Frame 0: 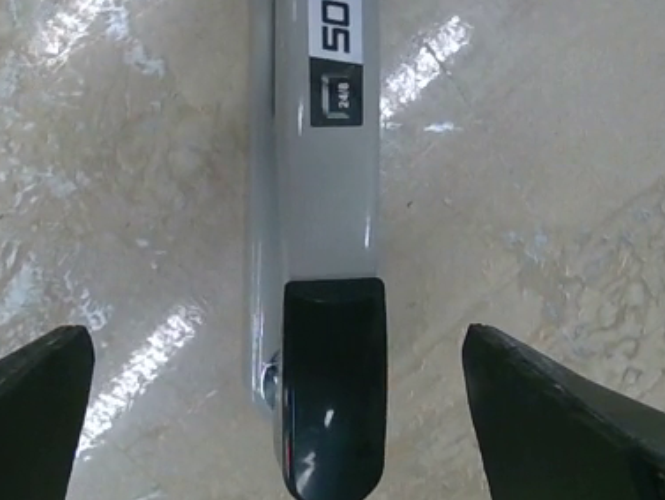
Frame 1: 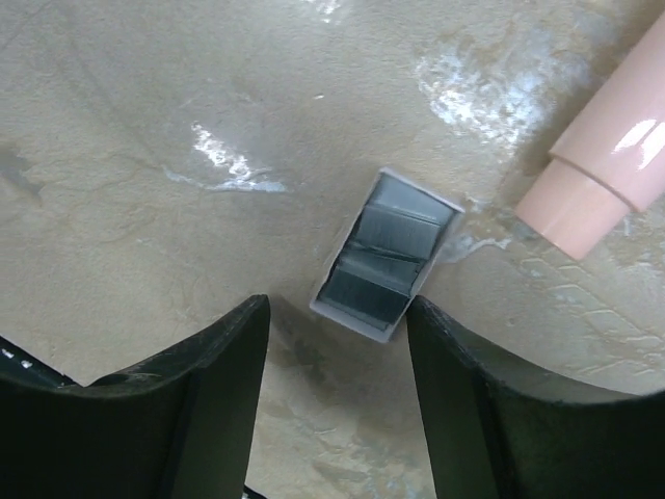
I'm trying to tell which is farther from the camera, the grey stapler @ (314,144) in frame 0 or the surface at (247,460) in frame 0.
the surface at (247,460) in frame 0
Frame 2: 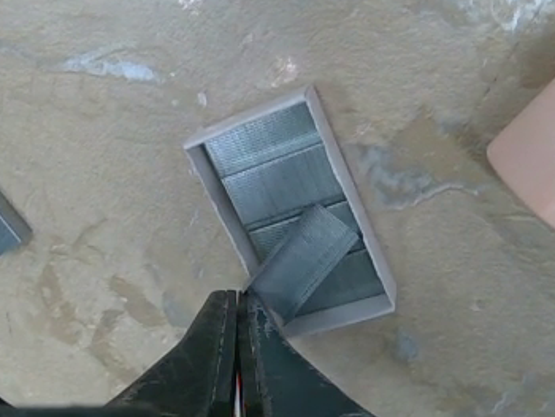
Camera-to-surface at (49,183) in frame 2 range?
16.3 cm
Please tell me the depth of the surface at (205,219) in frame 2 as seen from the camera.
15.8 cm
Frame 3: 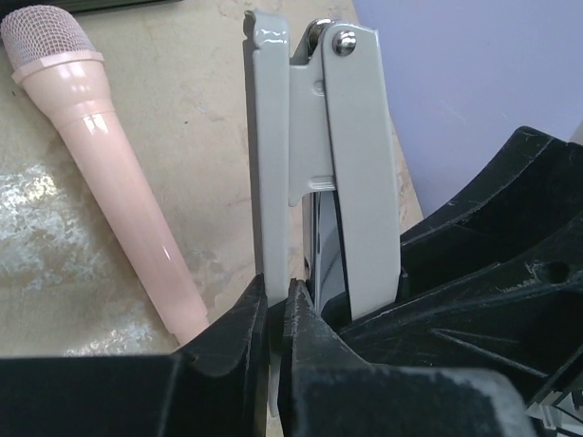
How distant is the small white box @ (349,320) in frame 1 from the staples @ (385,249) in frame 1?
3.1 cm
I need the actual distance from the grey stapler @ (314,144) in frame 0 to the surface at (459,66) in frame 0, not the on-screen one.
6.8 cm
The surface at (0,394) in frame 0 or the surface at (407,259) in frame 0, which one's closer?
the surface at (0,394) in frame 0
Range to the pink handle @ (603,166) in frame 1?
10.7 cm
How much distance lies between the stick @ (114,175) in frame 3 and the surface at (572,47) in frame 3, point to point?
64.2 cm
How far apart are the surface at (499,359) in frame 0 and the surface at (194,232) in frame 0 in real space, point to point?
11.4 cm
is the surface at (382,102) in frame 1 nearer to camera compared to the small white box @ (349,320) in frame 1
yes
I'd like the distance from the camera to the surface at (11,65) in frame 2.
15.2 cm
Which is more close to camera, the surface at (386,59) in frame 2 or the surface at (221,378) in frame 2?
the surface at (221,378) in frame 2
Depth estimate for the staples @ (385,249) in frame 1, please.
14.6 cm
